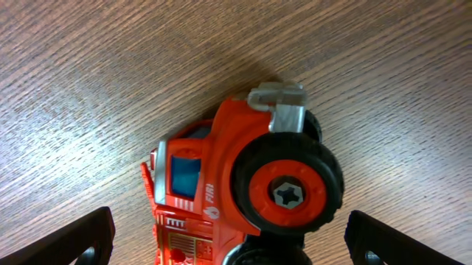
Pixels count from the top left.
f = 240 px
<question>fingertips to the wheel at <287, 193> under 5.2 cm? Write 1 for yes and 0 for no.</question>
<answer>1</answer>
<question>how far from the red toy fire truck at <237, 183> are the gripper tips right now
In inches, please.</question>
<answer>My estimate: 1.0 in.</answer>
